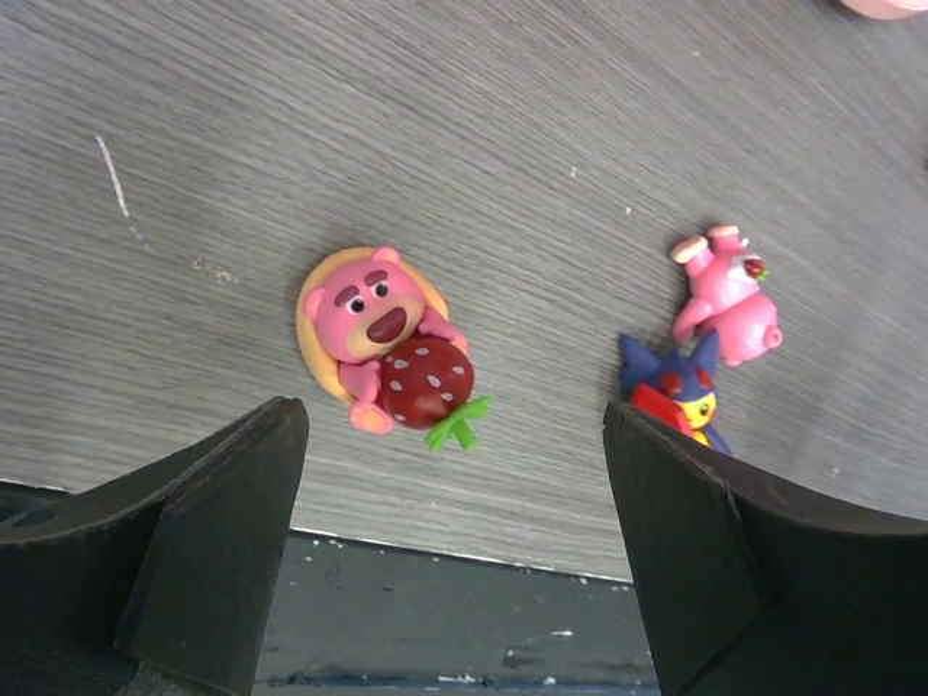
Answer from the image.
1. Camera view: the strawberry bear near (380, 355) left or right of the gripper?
Left, as far as I can tell.
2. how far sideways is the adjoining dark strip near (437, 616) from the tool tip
0.4 inches to the left or so.
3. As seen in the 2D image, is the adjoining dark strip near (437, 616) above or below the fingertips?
The adjoining dark strip near (437, 616) appears below the fingertips in the 2D image.
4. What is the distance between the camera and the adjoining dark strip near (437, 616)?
Around 10.0 inches.
